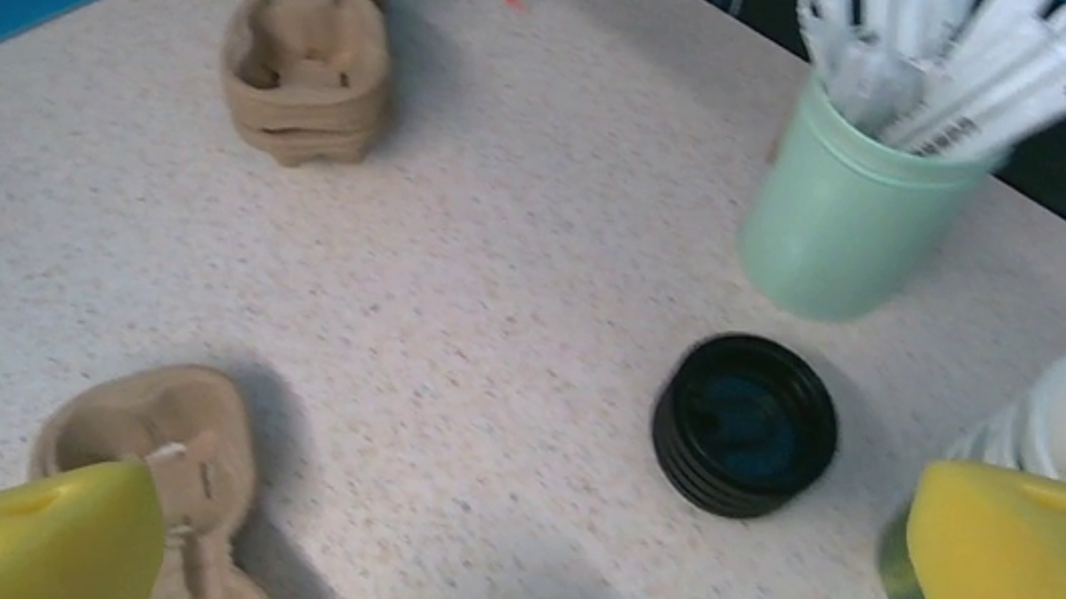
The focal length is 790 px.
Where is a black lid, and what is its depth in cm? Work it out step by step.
Position in the image: (745, 420)
Opposite edges: (695, 502), (794, 355)
Size in the image = sqrt((794 - 695)**2 + (502 - 355)**2) = 177 px
Actual size ~ 9.5 cm
Depth = focal length * actual size / size in the image = 790 * 9.5 / 177 = 42.4 cm
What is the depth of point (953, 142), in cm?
40.1
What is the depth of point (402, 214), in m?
0.541
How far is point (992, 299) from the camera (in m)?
0.522
